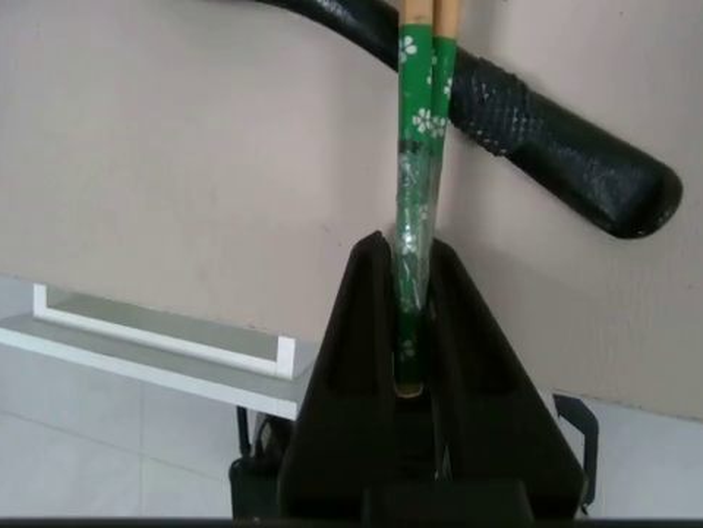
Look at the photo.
<question>Find the distance between point (131, 216) and the camera. Reply in plain English.</question>
<answer>That's 15.4 cm.</answer>
<question>distance from camera to point (662, 50)? Reply in plain English.</question>
<answer>Maybe 10.7 cm.</answer>
<question>How far is point (237, 355) from where the picture was taken? Reply in plain English.</question>
<answer>The camera is 48.6 cm from point (237, 355).</answer>
